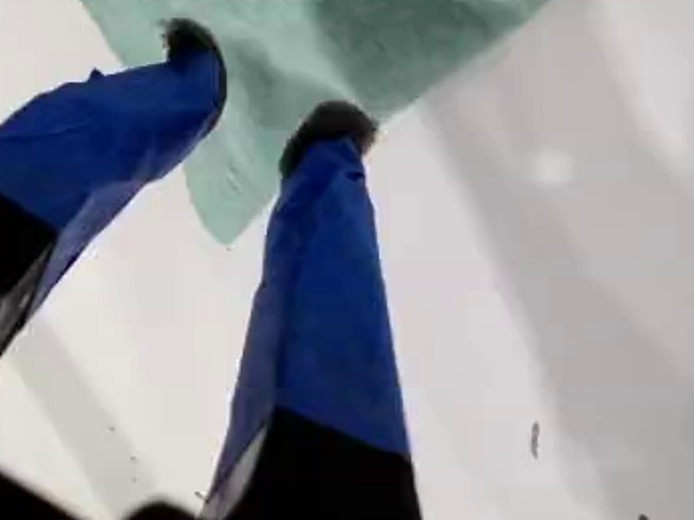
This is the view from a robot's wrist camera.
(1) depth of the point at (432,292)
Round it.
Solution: 30 centimetres
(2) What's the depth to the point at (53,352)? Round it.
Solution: 39 centimetres
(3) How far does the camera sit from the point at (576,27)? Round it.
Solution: 25 centimetres
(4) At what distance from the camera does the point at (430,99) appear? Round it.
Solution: 28 centimetres
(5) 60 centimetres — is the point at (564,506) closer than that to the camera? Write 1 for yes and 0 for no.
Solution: 1
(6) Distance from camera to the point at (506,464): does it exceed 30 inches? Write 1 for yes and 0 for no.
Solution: 0
